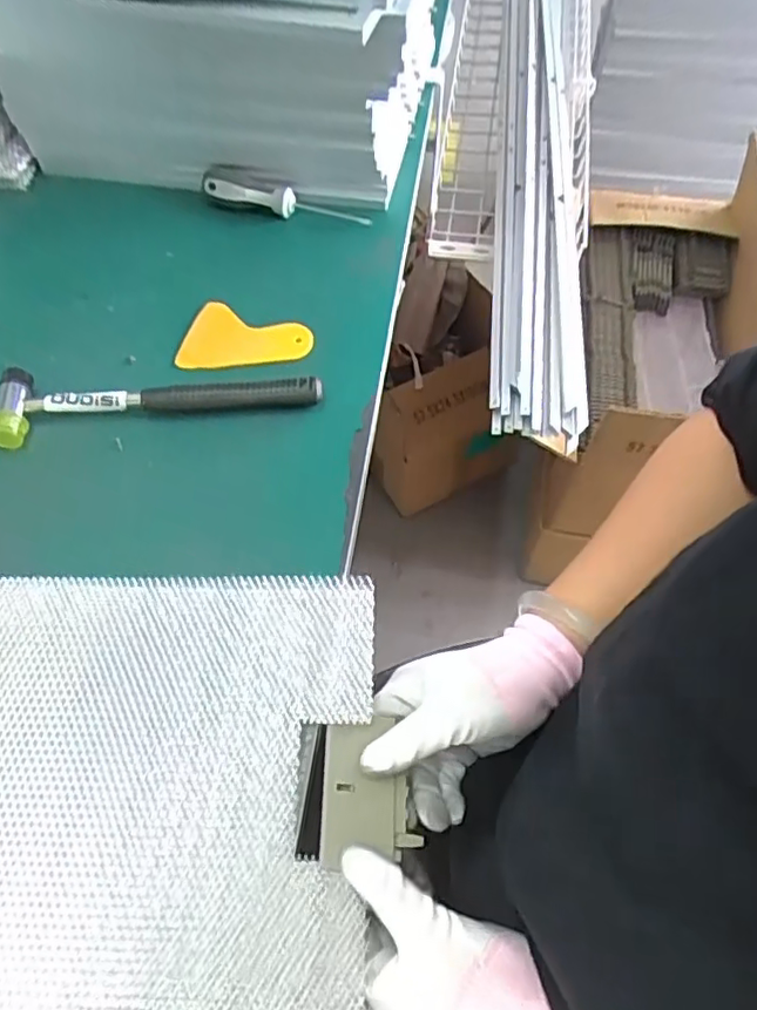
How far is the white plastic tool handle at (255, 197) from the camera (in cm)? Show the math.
Endpoints: (202, 181), (296, 205)
Physical size ≈ 8.5 cm
Size in the image = √((296 − 202)² + (205 − 181)²) = 97 px
Focal length ≈ 680 px
Depth = focal length × physical size ÷ size in the image = 680 × 8.5 ÷ 97 = 59.6 cm
